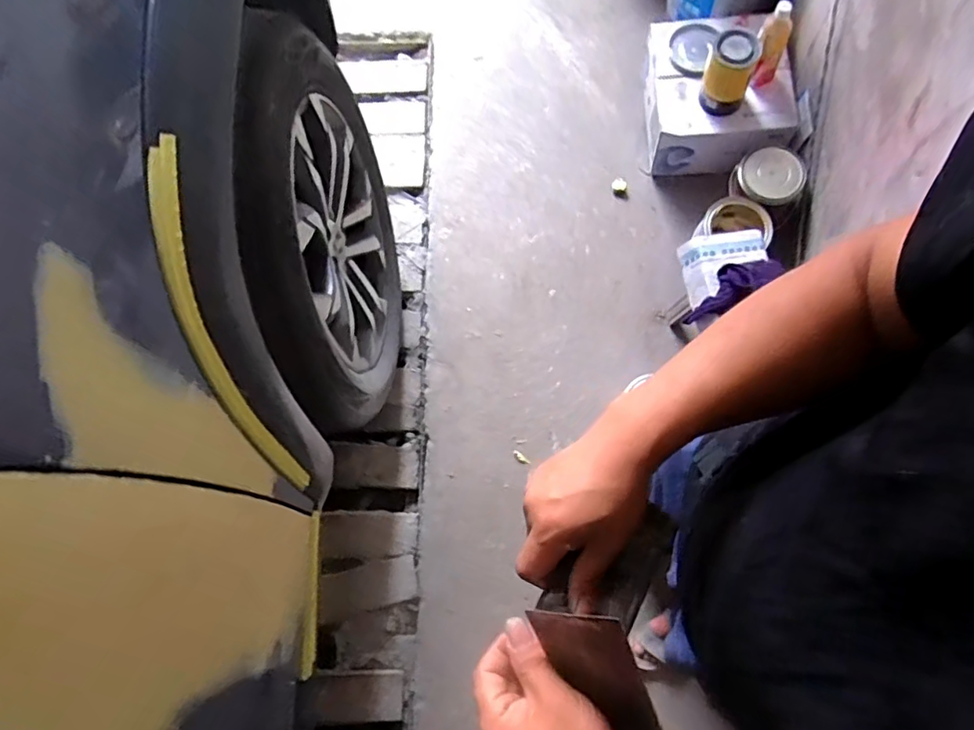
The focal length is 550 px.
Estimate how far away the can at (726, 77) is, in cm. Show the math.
Opposite edges: (745, 29), (710, 114)
True size ≈ 22.5 cm
Size in the image = √((745 - 710)² + (114 - 29)²) = 92 px
Depth = focal length × true size / size in the image = 550 × 22.5 / 92 = 134.5 cm
